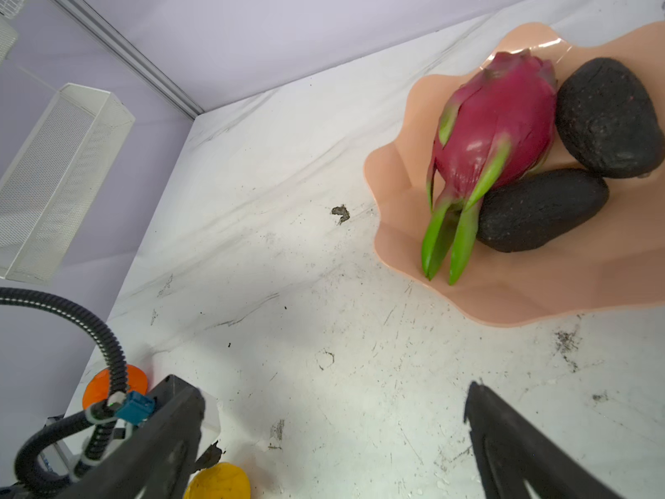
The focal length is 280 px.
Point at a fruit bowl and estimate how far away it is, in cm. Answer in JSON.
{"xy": [636, 257], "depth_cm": 18.4}
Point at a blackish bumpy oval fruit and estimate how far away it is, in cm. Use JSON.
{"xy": [536, 208], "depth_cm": 21.3}
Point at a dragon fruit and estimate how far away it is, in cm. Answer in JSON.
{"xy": [495, 132], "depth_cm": 21.1}
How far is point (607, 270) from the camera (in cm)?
19.4
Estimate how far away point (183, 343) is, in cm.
44.5
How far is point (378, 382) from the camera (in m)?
0.273
